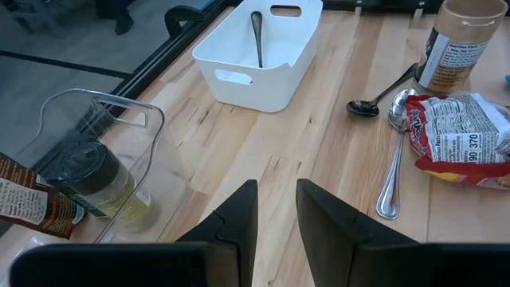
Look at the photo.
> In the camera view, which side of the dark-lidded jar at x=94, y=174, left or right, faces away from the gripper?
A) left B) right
A
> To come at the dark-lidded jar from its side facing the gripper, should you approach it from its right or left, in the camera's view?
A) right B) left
A
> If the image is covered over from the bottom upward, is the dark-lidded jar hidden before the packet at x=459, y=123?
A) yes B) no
A
